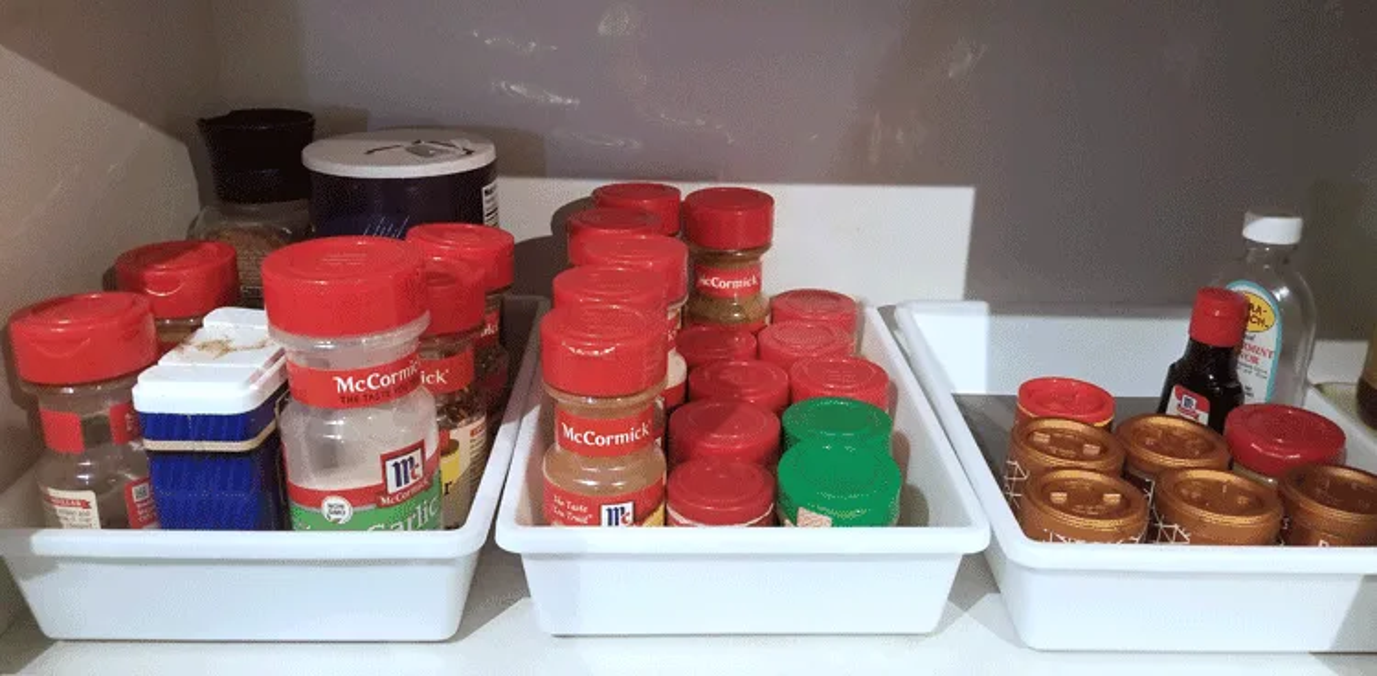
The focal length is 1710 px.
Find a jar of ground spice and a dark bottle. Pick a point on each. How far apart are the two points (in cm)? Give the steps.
Jar of ground spice: at (727, 256), depth ~ 79.0 cm
Dark bottle: at (1209, 360), depth ~ 75.6 cm
Offset in the image plane ~ 21.7 cm
Depth offset = 79.0 - 75.6 = 3.4 cm
Distance = sqrt(offset in the image plane**2 + depth offset**2) = sqrt(21.7**2 + 3.4**2) = 22.0 cm
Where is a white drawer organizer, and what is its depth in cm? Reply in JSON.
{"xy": [755, 557], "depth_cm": 63.4}
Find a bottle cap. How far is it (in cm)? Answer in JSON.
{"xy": [344, 287], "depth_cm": 59.1}
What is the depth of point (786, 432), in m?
0.711
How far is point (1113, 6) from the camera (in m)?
0.824
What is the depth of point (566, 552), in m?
0.630
